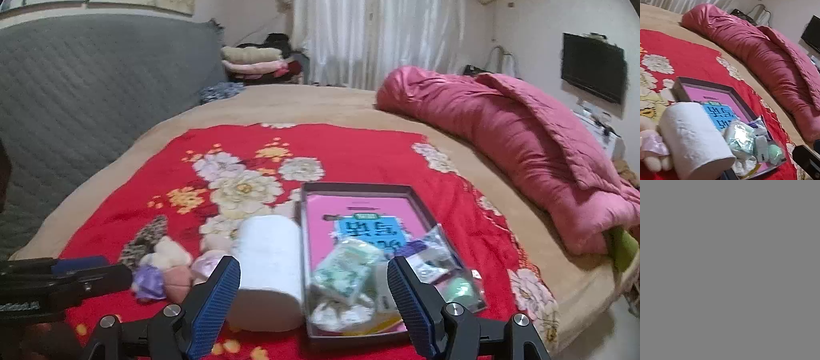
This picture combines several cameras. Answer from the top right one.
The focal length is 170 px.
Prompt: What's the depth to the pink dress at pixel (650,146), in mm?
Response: 217mm.

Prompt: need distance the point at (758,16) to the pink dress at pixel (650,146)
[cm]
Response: Approximately 372.8cm.

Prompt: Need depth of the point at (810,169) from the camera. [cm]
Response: About 14.2cm.

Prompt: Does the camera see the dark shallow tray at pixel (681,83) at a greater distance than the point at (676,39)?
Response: nope

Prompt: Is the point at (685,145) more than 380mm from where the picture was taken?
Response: nope

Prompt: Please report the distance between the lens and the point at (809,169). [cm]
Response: Depth: 14.4cm.

